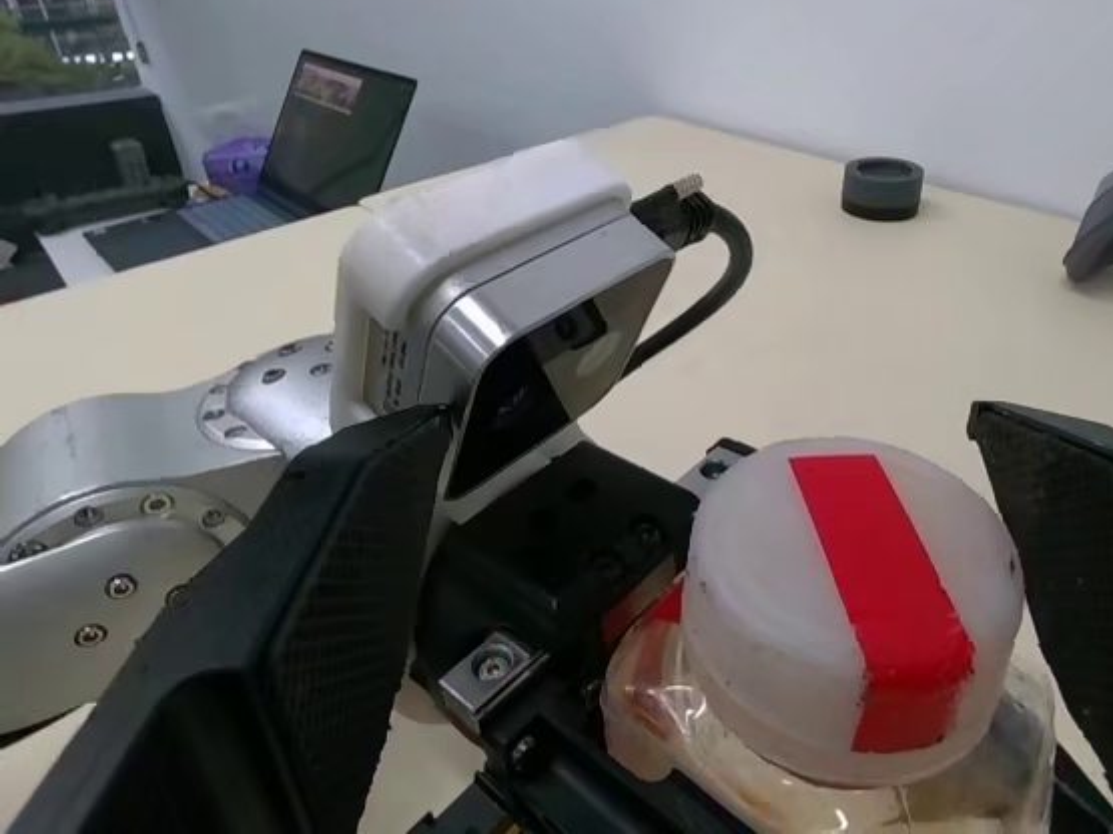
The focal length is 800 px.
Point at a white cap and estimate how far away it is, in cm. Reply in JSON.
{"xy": [853, 602], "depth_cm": 7.5}
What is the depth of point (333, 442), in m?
0.083
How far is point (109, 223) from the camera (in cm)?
100.5
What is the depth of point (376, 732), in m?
0.074
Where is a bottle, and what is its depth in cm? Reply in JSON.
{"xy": [827, 678], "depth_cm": 7.4}
